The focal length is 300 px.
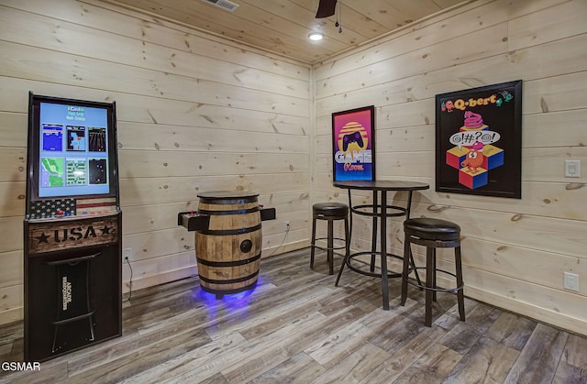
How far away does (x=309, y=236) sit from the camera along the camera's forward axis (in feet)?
13.1

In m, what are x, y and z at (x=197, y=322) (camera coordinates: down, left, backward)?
(0.94, 0.69, -2.17)

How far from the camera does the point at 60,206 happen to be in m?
1.78

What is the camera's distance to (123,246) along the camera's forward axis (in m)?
2.60

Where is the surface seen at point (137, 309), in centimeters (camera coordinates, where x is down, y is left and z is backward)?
(92, 122, -235)

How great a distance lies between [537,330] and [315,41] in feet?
10.3

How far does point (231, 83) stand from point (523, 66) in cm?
253

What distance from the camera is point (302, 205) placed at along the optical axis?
12.7 ft

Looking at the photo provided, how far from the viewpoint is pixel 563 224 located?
204cm

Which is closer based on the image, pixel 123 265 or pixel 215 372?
pixel 215 372

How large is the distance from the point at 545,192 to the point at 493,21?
52.8 inches

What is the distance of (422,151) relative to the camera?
2.79m

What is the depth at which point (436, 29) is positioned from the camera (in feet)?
8.66

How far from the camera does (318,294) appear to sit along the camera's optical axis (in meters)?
2.59

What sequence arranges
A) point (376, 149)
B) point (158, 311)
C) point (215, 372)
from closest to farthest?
1. point (215, 372)
2. point (158, 311)
3. point (376, 149)

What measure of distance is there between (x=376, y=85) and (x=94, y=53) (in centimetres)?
257

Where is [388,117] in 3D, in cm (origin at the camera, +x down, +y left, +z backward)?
(-76, -97, -307)

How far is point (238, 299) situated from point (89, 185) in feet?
4.59

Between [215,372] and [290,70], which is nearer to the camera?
[215,372]

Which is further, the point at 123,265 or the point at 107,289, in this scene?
the point at 123,265

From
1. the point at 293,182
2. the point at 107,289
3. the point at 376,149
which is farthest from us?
the point at 293,182

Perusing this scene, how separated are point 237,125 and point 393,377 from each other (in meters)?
2.64

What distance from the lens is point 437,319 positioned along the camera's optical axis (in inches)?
85.5
